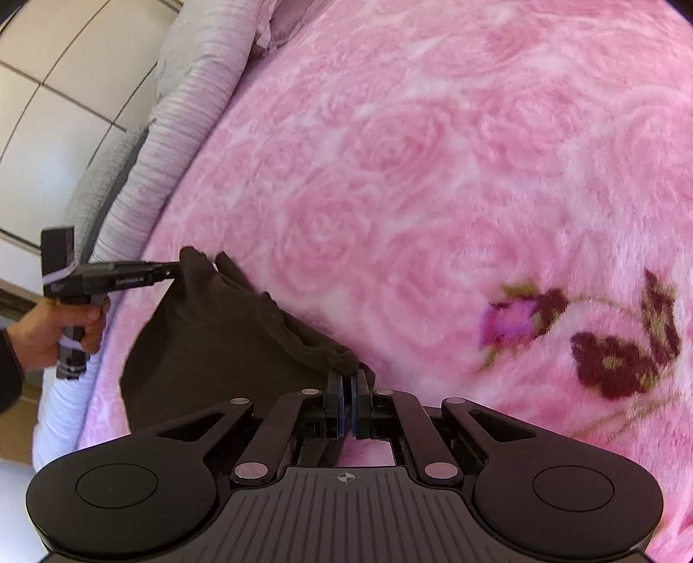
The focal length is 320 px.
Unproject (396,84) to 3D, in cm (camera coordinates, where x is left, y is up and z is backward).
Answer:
(-5.3, 20.6, -26.6)

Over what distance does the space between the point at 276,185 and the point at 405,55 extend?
0.205 meters

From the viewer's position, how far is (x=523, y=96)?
17.6 cm

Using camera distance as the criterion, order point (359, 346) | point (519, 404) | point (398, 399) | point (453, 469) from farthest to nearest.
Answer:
point (359, 346) > point (519, 404) > point (398, 399) > point (453, 469)

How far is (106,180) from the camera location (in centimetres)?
47.5

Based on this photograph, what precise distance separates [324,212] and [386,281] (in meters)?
0.096

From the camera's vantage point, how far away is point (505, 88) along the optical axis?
187 mm

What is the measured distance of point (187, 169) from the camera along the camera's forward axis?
0.535 meters

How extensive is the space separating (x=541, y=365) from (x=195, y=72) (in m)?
0.642

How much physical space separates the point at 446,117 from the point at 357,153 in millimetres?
84

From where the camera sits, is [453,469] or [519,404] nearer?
[453,469]

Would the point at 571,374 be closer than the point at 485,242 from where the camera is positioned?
Yes

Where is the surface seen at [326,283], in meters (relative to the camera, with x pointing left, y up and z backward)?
(0.011, 0.009, -0.234)

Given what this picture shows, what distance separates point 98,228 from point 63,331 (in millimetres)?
334

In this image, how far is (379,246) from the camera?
21.4 cm

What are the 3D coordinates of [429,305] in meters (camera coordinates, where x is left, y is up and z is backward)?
(-0.048, -0.005, -0.177)

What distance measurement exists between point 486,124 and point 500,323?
0.142 m

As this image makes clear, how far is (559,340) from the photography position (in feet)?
0.412

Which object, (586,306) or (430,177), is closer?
(586,306)

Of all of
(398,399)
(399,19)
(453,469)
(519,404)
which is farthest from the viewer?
(399,19)

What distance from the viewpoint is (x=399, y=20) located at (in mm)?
315

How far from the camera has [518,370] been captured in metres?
0.134

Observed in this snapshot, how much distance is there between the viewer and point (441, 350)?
0.164 meters
